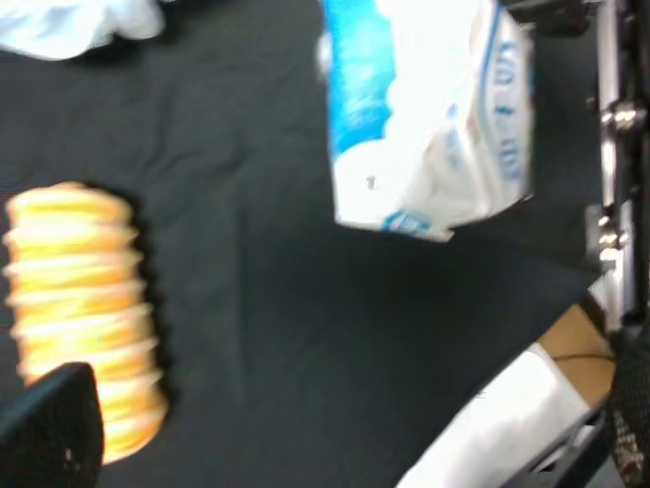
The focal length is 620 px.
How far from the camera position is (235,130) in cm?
36.6

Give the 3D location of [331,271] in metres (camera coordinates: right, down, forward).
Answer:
(0.005, 0.020, 0.384)

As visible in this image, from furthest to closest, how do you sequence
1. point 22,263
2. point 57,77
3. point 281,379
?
point 281,379 > point 57,77 > point 22,263

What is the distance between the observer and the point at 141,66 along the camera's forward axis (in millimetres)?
354

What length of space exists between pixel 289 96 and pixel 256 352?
0.514ft

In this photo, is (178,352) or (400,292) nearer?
(178,352)

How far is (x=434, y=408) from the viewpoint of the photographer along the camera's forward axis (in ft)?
1.28

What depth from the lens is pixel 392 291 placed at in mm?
392

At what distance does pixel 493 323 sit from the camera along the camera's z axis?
1.301 ft

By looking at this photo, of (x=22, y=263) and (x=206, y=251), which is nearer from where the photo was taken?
(x=22, y=263)

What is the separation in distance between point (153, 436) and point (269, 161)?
0.17 metres

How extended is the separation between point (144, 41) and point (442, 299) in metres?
0.24

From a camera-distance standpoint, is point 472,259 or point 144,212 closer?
point 144,212

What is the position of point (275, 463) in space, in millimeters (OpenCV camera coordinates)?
(-29, 133, 372)

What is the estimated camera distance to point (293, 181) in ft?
1.24

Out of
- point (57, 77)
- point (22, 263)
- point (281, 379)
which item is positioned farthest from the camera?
point (281, 379)

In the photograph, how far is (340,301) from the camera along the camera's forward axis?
15.16 inches

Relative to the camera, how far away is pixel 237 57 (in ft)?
1.21

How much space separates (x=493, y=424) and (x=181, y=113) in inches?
10.14

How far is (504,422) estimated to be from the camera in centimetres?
36.3

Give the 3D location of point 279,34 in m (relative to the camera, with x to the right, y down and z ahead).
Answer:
(-0.027, -0.125, 0.377)

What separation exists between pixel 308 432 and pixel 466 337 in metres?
0.12

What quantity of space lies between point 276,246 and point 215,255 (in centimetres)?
3.7
